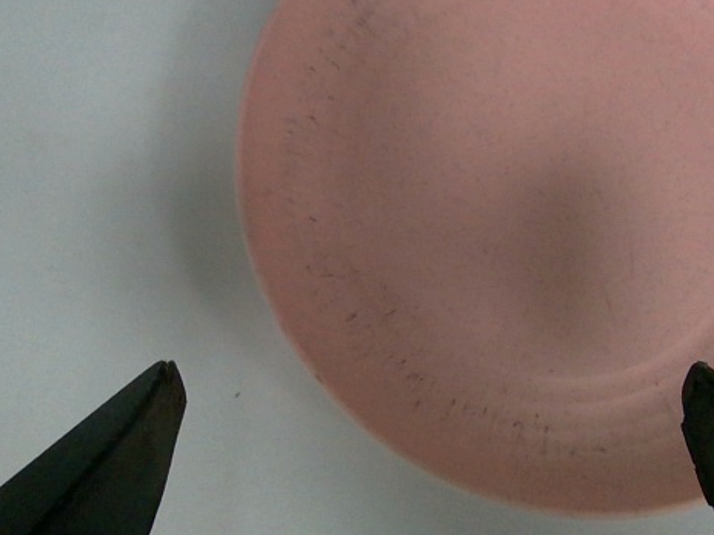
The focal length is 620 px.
Q: Point x=525, y=69 is how far from the camera (cm)? Round it. Reply in plain English.
A: Looking through the camera, point x=525, y=69 is about 23 cm away.
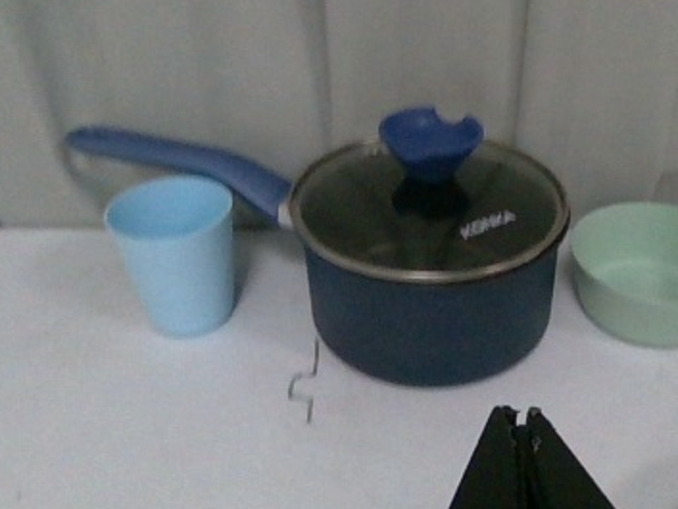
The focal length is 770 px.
Q: Point x=615, y=118 is how far from the camera (cm)? Round it. Reply in plain English.
A: Looking through the camera, point x=615, y=118 is about 51 cm away.
